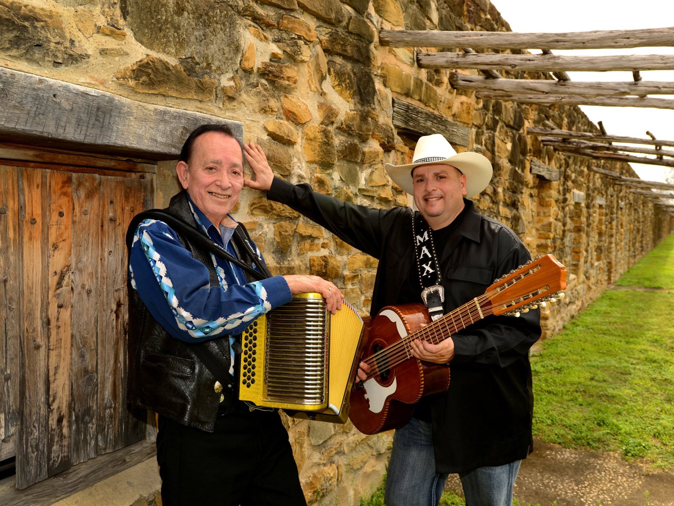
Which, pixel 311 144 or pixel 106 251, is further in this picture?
pixel 311 144

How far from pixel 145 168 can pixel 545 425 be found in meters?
4.55

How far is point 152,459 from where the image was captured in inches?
96.8

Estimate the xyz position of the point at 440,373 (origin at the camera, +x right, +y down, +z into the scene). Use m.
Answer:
(0.47, 0.55, 2.41)

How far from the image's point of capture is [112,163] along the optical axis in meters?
2.27

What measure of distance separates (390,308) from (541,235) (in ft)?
21.0

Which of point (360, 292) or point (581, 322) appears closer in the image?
point (360, 292)

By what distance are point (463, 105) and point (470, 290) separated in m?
2.91

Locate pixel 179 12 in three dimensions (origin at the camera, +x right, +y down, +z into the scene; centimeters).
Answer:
(-66, -101, 222)

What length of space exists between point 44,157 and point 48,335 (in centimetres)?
71

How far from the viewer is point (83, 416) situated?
2274mm

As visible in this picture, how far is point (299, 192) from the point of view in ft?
9.09

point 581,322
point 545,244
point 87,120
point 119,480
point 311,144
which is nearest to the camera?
point 87,120

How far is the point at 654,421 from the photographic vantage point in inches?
214

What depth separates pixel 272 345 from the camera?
202 cm

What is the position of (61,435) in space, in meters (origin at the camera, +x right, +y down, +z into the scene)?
(-1.15, 0.76, 2.18)

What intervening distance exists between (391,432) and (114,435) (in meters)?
2.22

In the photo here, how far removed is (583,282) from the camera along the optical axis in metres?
11.4

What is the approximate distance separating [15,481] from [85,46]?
1.70 meters

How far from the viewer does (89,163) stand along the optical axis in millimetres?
2197

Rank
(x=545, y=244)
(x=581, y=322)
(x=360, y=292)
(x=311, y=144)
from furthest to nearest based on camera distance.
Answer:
(x=581, y=322)
(x=545, y=244)
(x=360, y=292)
(x=311, y=144)

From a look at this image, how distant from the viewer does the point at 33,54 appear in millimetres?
1746

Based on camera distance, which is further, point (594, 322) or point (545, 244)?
point (594, 322)
